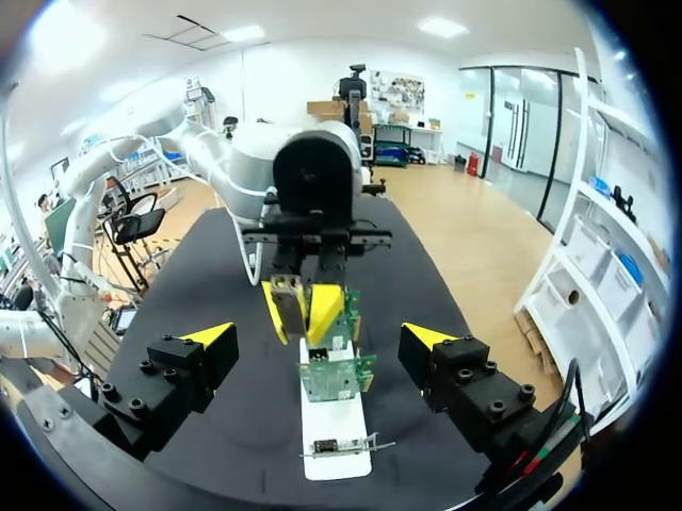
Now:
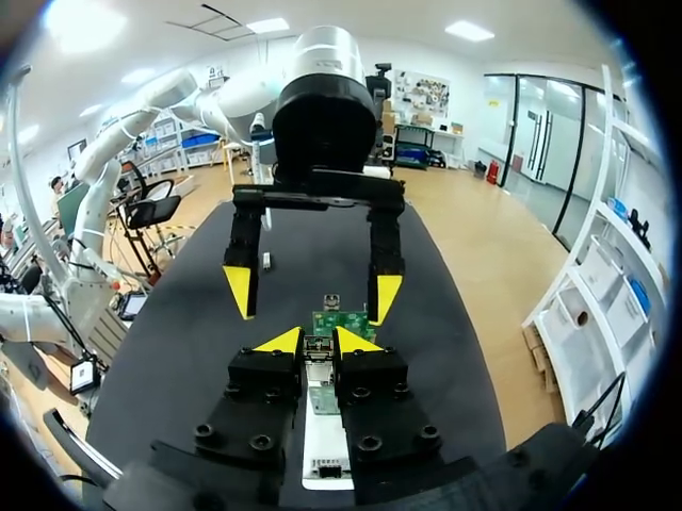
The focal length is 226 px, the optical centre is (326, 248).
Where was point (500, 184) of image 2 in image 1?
[481, 176]
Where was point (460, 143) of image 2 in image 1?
[439, 138]
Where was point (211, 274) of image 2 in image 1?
[198, 283]
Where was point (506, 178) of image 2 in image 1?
[487, 169]
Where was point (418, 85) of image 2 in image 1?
[393, 84]
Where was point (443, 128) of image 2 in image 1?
[421, 124]
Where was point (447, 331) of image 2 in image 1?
[435, 321]
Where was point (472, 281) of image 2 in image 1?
[459, 273]
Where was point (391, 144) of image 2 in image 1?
[370, 144]
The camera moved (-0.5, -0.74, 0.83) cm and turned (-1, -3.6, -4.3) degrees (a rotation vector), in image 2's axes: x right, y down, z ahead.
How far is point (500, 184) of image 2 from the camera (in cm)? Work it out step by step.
In image 1: (481, 176)
Lens distortion: too large to triangulate
Depth ≈ 329.8 cm
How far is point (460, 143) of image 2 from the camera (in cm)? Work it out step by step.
In image 1: (439, 138)
Lens distortion: too large to triangulate
Depth ≈ 369.7 cm
